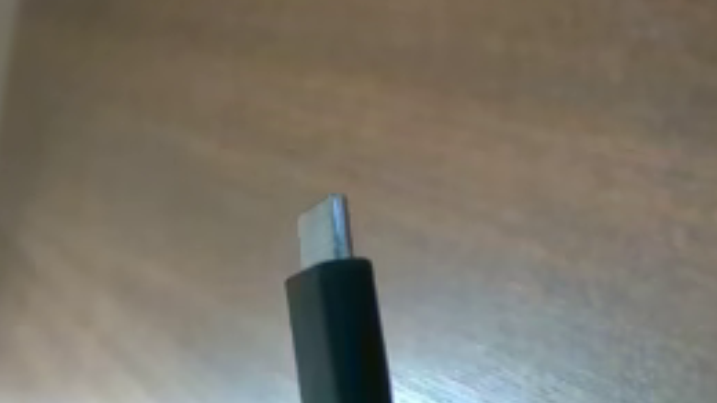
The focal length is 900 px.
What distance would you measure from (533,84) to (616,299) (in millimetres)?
86

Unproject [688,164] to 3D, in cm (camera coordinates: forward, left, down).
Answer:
(26.8, -9.9, -1.1)

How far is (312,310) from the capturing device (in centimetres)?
10.1

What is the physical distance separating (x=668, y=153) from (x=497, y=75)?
3.20 inches

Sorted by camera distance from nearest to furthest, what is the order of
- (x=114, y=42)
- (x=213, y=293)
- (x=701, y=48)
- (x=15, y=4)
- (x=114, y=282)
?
(x=701, y=48) < (x=213, y=293) < (x=114, y=282) < (x=114, y=42) < (x=15, y=4)

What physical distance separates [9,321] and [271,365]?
37.0 cm

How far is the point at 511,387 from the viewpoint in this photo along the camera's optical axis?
30.7 centimetres

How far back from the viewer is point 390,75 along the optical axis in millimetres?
385

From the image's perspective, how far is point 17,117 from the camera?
0.75 metres

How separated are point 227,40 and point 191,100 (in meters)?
0.05

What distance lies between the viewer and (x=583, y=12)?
12.17 inches

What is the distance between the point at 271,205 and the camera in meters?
0.44

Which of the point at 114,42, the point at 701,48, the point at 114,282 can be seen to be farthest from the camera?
the point at 114,42

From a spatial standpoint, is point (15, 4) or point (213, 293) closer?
point (213, 293)

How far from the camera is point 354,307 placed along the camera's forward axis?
0.10 m

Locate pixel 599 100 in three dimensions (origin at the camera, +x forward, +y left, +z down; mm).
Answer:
(298, -80, -33)

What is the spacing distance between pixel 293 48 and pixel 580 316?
0.22 meters

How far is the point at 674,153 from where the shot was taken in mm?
273

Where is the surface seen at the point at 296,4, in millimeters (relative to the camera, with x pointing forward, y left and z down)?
(449, 30, -95)

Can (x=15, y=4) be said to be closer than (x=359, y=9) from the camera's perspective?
No

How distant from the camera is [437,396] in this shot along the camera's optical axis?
0.33m

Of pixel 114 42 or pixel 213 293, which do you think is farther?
pixel 114 42

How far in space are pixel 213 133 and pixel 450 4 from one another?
180 millimetres
